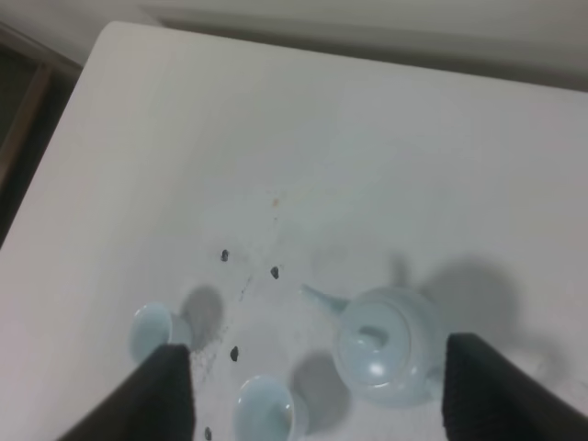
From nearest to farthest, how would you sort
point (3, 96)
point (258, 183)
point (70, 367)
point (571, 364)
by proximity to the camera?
point (571, 364), point (258, 183), point (70, 367), point (3, 96)

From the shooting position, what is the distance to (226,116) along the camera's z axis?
21.74 inches

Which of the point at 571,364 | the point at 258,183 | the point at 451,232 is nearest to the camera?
the point at 571,364

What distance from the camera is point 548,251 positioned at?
34.2 cm

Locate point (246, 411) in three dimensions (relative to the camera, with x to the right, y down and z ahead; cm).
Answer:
(-3.6, 13.8, 41.0)

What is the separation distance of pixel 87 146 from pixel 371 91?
1.298ft

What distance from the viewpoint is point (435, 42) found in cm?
45.5

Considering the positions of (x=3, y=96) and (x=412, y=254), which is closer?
(x=412, y=254)

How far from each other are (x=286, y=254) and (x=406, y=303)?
0.477ft

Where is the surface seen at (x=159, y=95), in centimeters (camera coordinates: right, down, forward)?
(-15.3, -14.2, 63.1)

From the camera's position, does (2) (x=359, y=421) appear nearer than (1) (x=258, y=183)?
Yes

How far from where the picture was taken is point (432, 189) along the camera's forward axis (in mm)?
399

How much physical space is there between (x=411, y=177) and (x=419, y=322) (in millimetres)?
126

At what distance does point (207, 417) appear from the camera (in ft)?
1.53

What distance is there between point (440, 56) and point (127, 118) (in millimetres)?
368

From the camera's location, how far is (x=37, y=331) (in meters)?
0.65

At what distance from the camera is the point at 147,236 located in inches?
22.63

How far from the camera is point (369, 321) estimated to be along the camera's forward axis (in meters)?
0.32

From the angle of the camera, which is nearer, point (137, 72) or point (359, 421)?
point (359, 421)

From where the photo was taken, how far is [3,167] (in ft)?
3.36

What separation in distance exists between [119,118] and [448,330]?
18.57 inches

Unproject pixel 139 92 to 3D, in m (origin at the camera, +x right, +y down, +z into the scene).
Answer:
(-0.183, -0.151, 0.657)

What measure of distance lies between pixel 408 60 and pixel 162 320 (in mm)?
312
